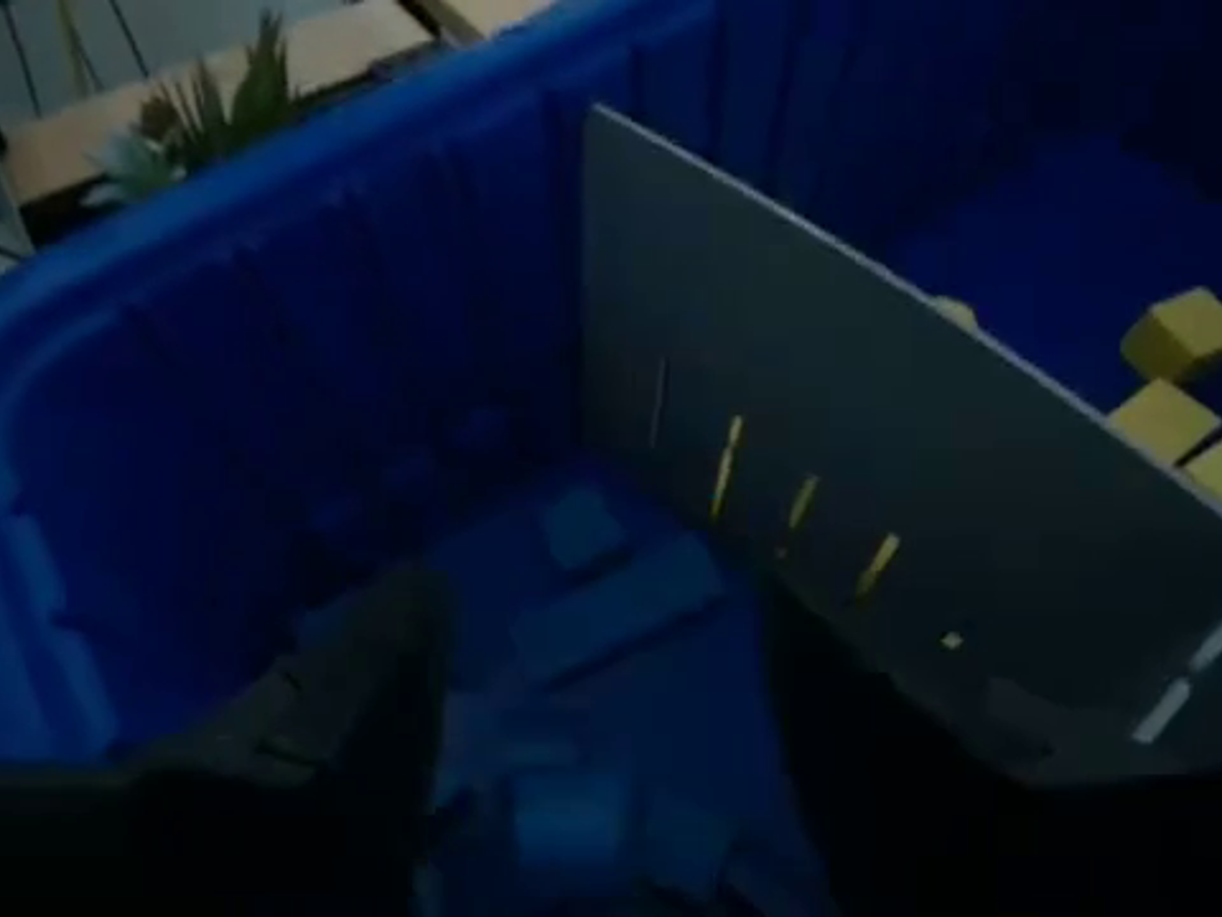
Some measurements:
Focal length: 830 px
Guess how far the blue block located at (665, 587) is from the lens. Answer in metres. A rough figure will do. 0.34
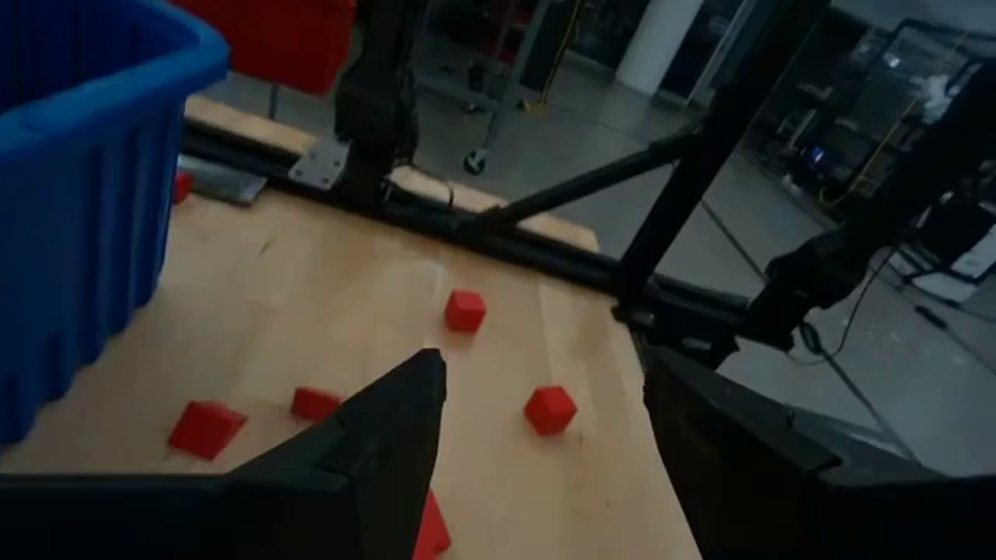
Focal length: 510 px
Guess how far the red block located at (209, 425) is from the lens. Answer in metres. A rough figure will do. 0.32
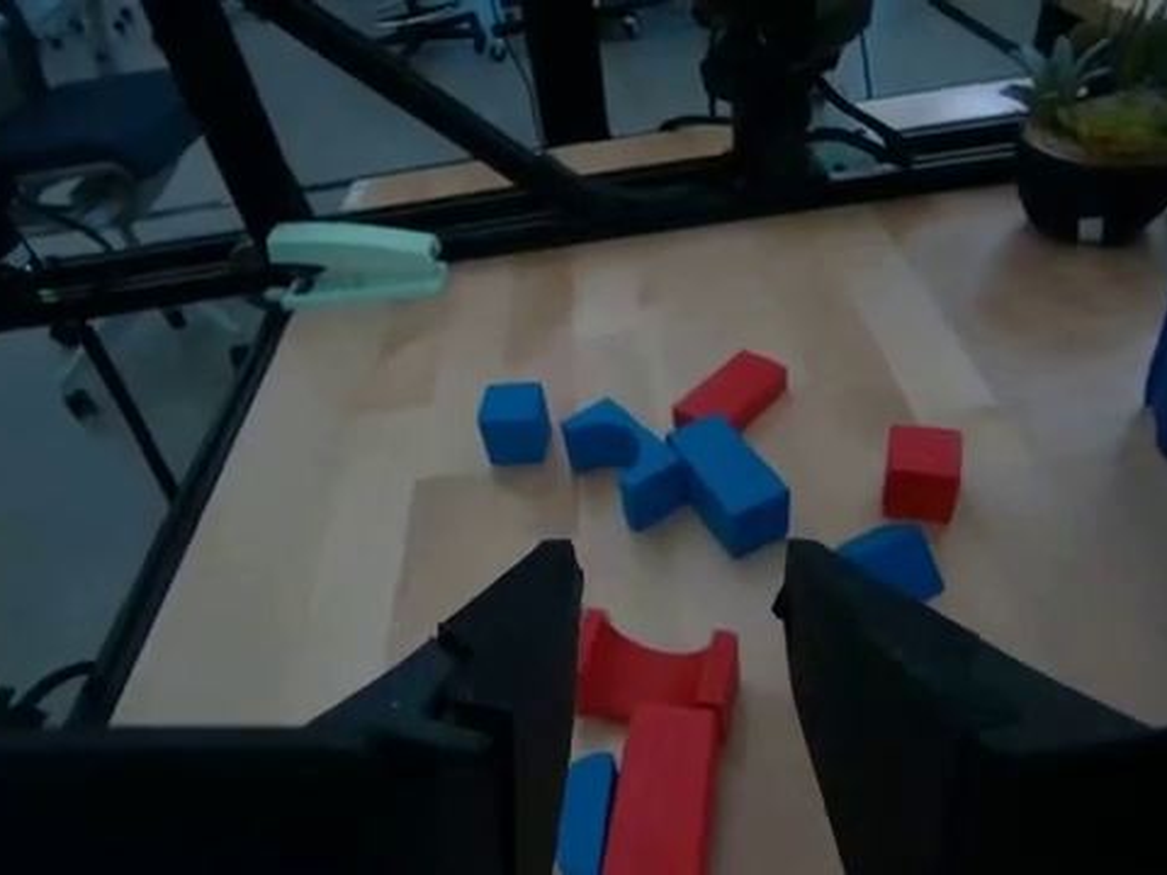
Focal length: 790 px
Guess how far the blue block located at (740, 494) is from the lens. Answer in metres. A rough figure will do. 0.33
